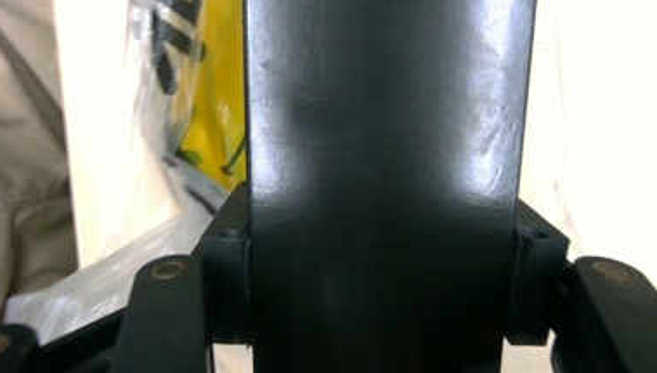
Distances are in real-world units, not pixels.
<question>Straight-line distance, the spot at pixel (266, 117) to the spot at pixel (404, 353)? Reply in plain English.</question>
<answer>Around 0.054 metres, point to point.</answer>
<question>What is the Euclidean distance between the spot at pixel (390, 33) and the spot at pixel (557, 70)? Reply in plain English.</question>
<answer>approx 0.195 metres</answer>
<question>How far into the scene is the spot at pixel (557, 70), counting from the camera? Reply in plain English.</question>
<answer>Its depth is about 0.212 metres.</answer>
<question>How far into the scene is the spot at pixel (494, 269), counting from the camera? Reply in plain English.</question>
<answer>Depth: 0.073 metres.</answer>
